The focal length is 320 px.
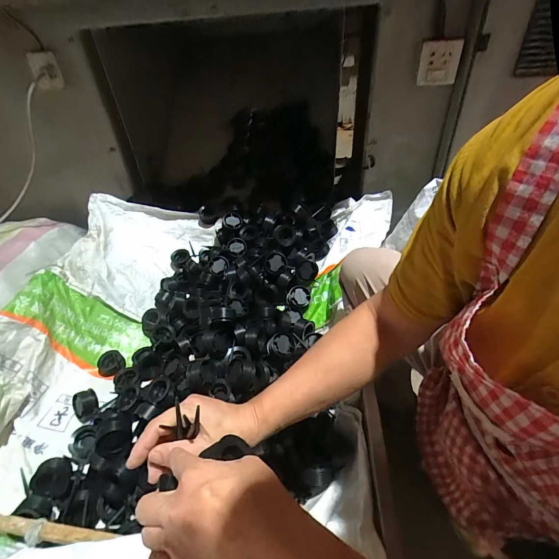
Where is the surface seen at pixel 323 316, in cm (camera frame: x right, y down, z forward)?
(11.0, 9.1, 79.9)

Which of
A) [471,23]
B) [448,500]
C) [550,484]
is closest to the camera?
[550,484]

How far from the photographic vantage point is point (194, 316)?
86.0 centimetres

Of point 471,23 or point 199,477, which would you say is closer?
point 199,477

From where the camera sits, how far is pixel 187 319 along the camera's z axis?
0.867 m

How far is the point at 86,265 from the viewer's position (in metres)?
0.862

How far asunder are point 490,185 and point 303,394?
0.847 ft

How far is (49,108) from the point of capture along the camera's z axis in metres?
1.010

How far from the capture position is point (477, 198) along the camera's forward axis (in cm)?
23.4

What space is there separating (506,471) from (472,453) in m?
0.037

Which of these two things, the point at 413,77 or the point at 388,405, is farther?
the point at 413,77

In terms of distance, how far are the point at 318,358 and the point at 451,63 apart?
0.705 metres

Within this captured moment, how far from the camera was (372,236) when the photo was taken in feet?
2.850

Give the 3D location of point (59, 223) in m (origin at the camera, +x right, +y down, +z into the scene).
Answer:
(-0.754, -0.193, 1.106)

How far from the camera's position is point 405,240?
29.45 inches

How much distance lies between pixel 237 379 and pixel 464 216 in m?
0.507

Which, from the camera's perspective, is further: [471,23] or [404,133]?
[404,133]

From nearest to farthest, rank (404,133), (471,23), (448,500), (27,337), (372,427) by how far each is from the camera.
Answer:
1. (448,500)
2. (372,427)
3. (471,23)
4. (27,337)
5. (404,133)

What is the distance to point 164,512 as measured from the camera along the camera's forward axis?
227 mm

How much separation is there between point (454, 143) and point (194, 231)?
743 millimetres

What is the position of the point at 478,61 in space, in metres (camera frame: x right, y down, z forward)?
(0.403, -0.442, 0.653)

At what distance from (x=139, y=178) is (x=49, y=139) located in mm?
323

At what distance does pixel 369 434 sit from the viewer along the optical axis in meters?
0.513
